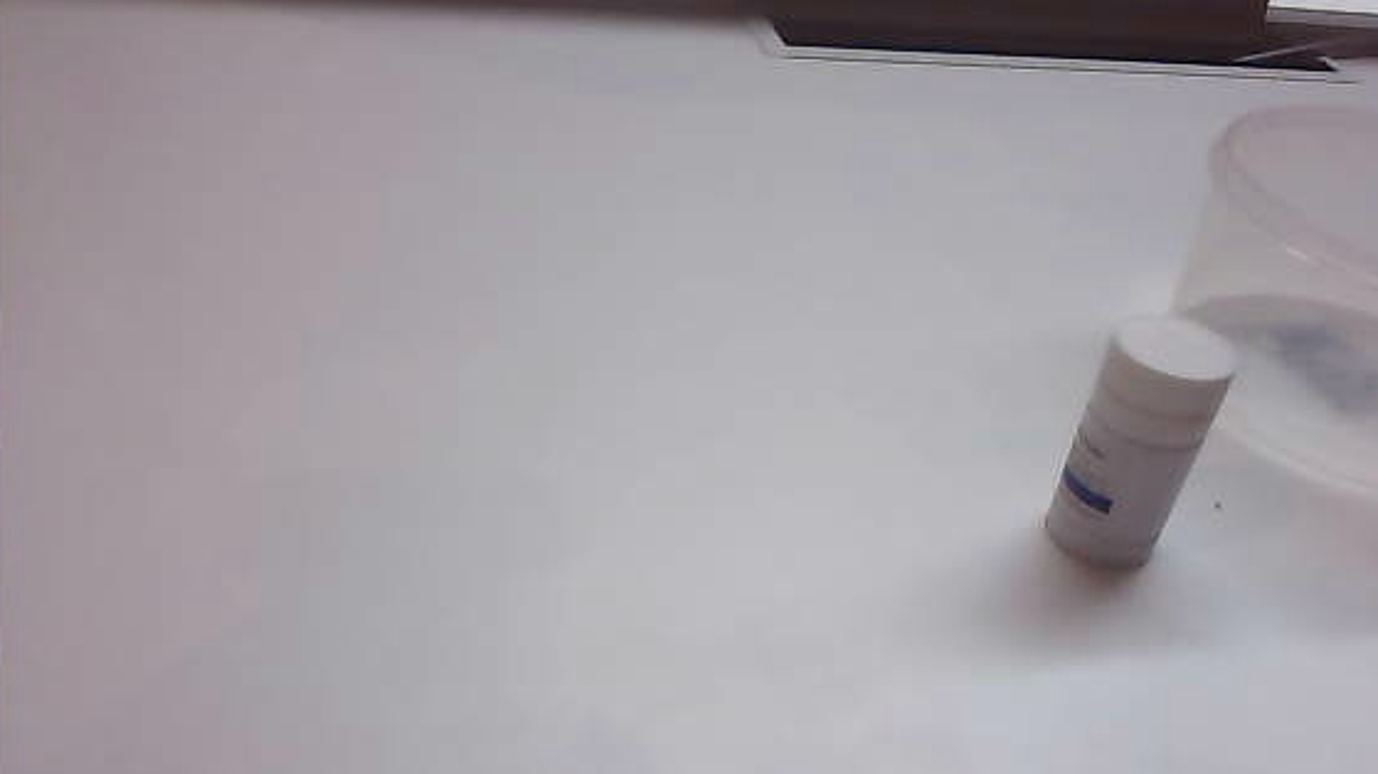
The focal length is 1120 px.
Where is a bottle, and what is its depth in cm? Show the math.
Position in the image: (1164, 373)
Edges: (1095, 563), (1185, 320)
Span in the image = sqrt((1185 - 1095)**2 + (563 - 320)**2) = 259 px
Actual span ~ 7.0 cm
Depth = focal length * actual span / span in the image = 1120 * 7.0 / 259 = 30.3 cm
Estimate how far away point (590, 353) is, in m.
0.37
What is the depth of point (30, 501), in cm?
28.6
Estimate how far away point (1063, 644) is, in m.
0.29
